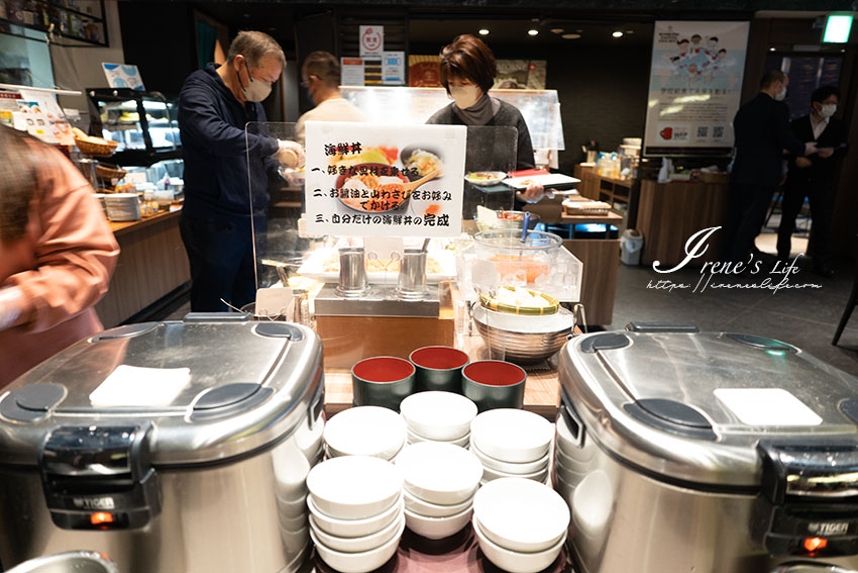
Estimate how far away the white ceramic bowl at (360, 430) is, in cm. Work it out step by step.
Edge pixels: (323, 431), (407, 434)
Actual span ≈ 14.7 cm
Span in pixels = √((407 - 323)² + (434 - 431)²) = 84 px
Focal length ≈ 540 px
Distance = focal length × actual span / span in pixels = 540 × 14.7 / 84 = 94.5 cm
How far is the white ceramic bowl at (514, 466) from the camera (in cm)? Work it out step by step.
Edge pixels: (470, 450), (550, 457)
Actual span ≈ 13.0 cm
Span in pixels = √((550 - 470)² + (457 - 450)²) = 80 px
Distance = focal length × actual span / span in pixels = 540 × 13.0 / 80 = 87.8 cm
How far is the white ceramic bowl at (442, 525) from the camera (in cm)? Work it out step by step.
Edge pixels: (405, 521), (470, 521)
Actual span ≈ 9.9 cm
Span in pixels = 470 - 405 = 65 px
Distance = focal length × actual span / span in pixels = 540 × 9.9 / 65 = 82.2 cm
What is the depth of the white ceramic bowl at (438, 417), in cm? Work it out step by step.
Edge pixels: (400, 405), (476, 415)
Actual span ≈ 14.2 cm
Span in pixels = √((476 - 400)² + (415 - 405)²) = 77 px
Distance = focal length × actual span / span in pixels = 540 × 14.2 / 77 = 99.6 cm
